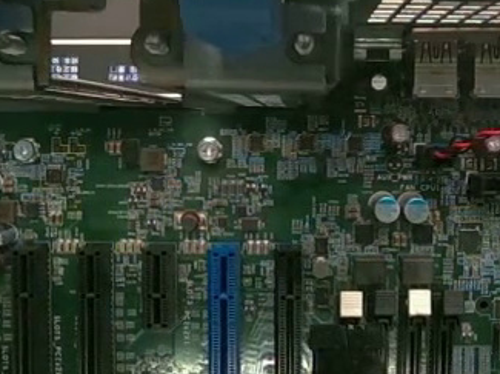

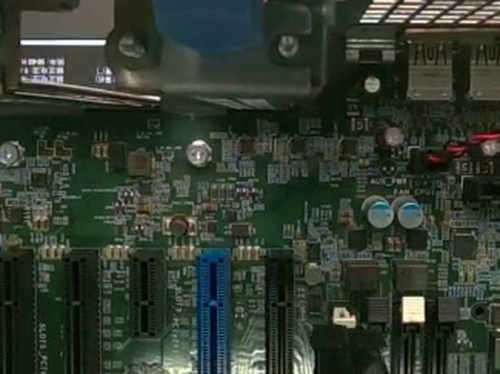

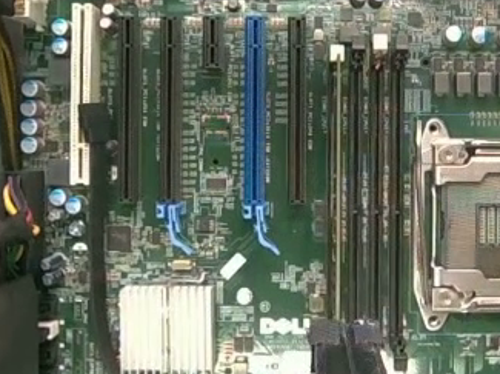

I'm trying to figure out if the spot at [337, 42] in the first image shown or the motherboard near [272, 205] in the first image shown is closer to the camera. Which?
The spot at [337, 42] in the first image shown is closer to the camera.
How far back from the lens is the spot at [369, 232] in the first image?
That's 195 mm.
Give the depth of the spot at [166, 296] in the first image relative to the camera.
Depth: 196 mm.
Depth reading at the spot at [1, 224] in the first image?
It's roughly 203 mm from the lens.
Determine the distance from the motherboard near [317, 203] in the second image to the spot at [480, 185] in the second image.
Looks like 50 mm.
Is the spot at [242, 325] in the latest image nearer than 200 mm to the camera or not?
nope
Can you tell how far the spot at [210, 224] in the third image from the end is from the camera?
The spot at [210, 224] in the third image from the end sits about 199 mm away.
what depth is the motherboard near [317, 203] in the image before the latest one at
191 mm.
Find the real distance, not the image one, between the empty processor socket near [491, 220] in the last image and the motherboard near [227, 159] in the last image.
Estimated: 134 mm.
